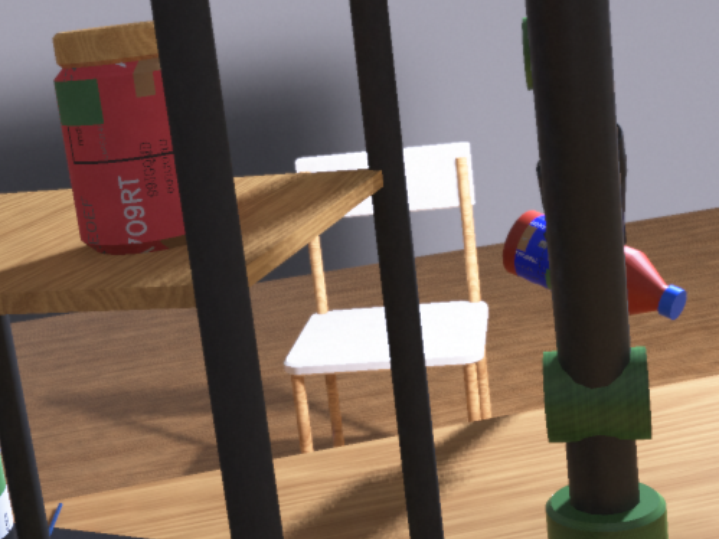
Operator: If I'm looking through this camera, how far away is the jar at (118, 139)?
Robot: 52.6 centimetres
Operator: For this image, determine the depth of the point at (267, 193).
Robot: 66.0 centimetres
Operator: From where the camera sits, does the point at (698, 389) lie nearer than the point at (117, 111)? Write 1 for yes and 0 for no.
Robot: 0
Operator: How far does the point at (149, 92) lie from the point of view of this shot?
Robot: 52.5 centimetres
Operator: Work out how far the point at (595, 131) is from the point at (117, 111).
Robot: 30.3 centimetres
